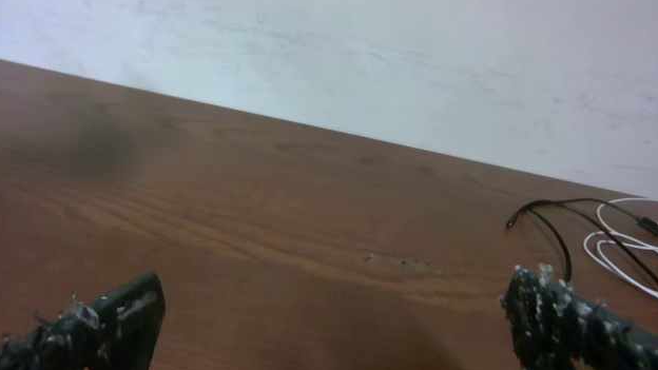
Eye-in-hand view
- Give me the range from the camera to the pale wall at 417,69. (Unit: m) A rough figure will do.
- Around 0.54 meters
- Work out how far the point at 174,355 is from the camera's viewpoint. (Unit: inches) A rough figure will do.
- Around 9 inches
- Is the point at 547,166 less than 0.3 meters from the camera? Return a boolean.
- False
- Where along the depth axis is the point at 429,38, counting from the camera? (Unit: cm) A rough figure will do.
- Around 52 centimeters
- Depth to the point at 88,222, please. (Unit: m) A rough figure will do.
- Around 0.33 meters
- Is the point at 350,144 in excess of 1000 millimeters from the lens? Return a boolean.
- False
